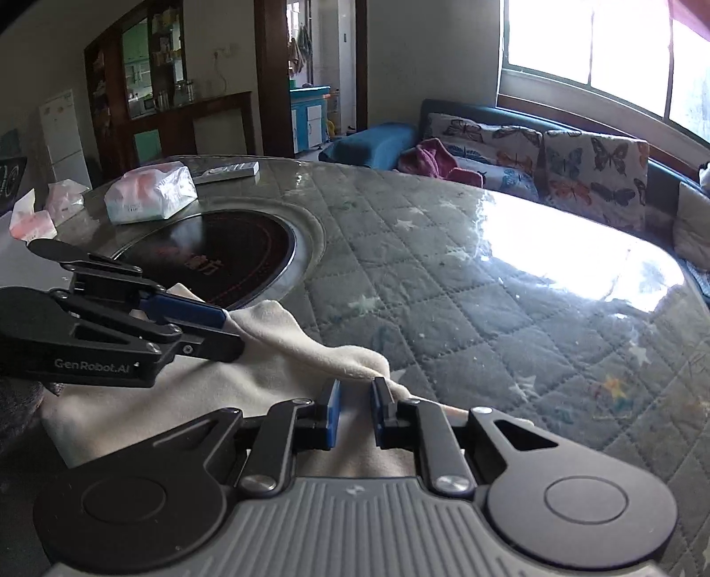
hey which is further back, the spot at (172, 233) or the spot at (470, 98)
Answer:
spot at (470, 98)
hey which is further back, the spot at (435, 433) or the spot at (278, 185)
Answer:
spot at (278, 185)
hey which is further back, the spot at (490, 81) or the spot at (530, 82)
Answer:
spot at (530, 82)
If I'm looking through this camera, how far away is the spot at (549, 138)? [cm]
Answer:
129
